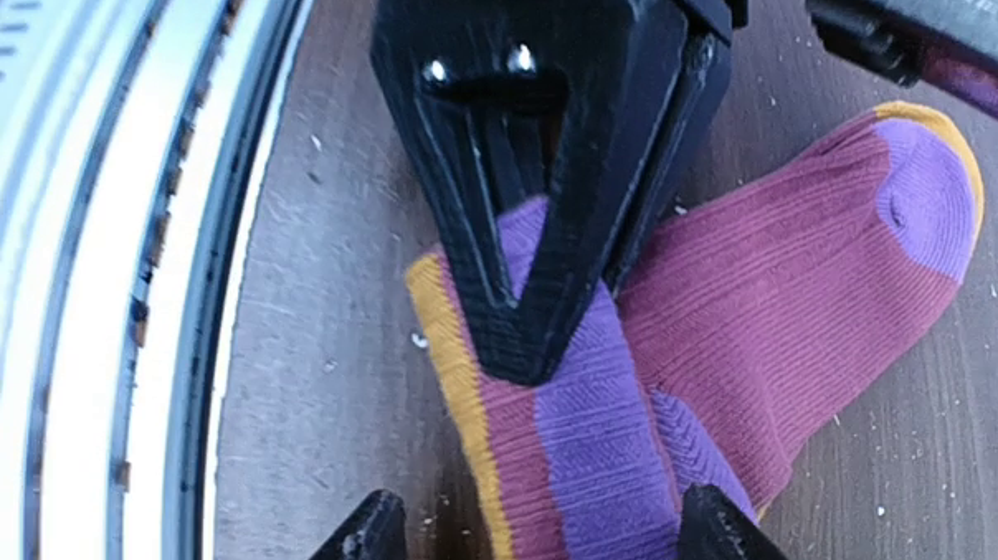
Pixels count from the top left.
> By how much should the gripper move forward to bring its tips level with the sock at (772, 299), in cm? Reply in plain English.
The sock at (772, 299) lies ahead of the gripper tips, along the gripper axis, by 6.5 cm.
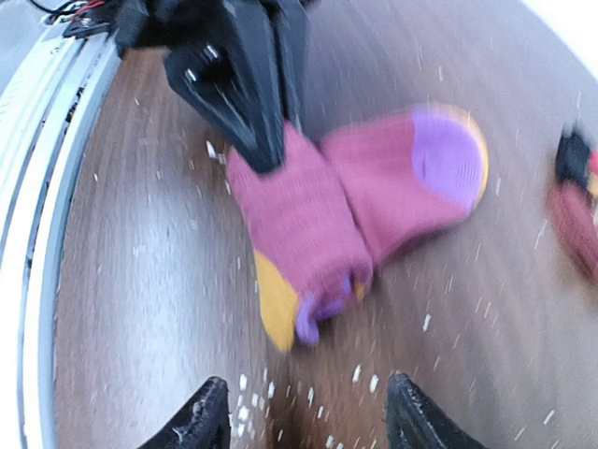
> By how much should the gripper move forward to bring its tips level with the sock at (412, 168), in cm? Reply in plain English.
The sock at (412, 168) lies ahead of the gripper tips, along the gripper axis, by 10.7 cm.
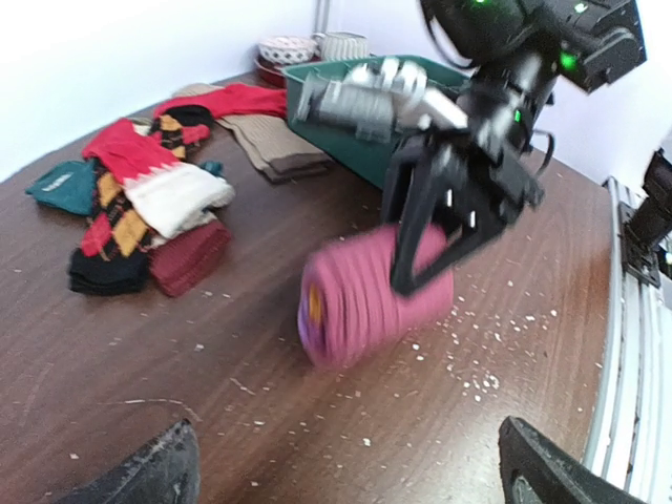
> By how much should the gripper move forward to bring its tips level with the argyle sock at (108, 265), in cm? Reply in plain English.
The argyle sock at (108, 265) lies ahead of the gripper tips, along the gripper axis, by 15.8 cm.
